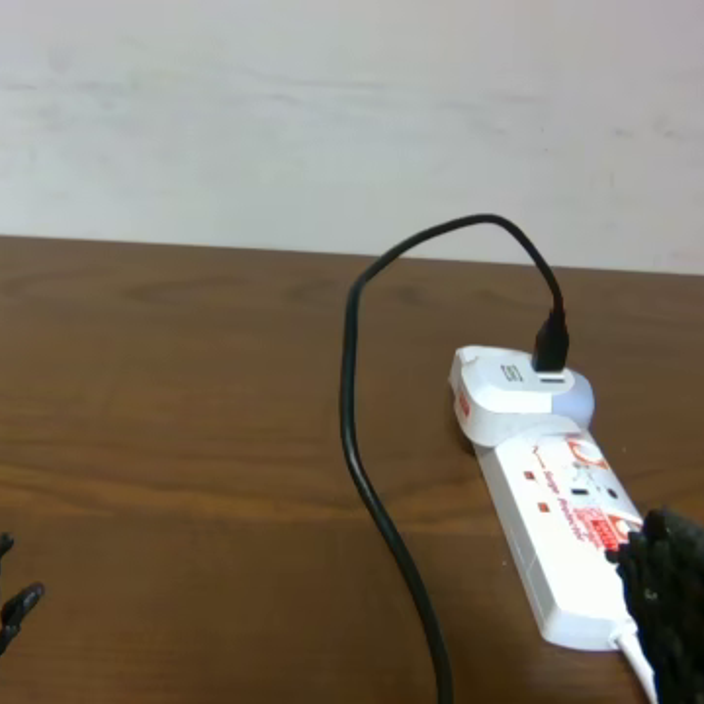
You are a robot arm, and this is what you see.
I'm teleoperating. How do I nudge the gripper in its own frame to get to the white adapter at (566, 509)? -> Right 5.0 inches, down 4.8 inches and forward 6.7 inches
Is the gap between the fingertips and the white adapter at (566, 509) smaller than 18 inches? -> Yes
